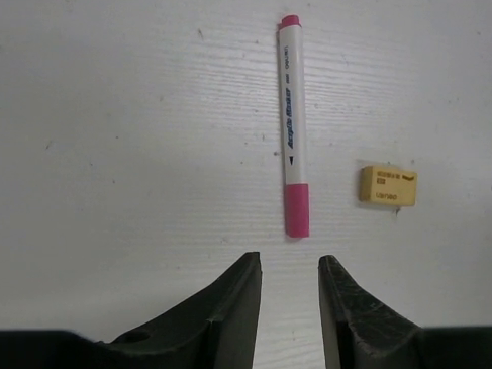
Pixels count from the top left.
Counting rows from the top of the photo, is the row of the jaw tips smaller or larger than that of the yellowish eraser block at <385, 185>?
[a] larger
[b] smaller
a
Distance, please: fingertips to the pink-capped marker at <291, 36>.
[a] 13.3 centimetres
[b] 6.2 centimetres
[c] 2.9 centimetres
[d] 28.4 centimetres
a
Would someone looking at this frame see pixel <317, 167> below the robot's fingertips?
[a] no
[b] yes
a
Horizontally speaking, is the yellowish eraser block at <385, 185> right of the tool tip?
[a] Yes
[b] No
a
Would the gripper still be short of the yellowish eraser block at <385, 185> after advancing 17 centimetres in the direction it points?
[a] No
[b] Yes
a
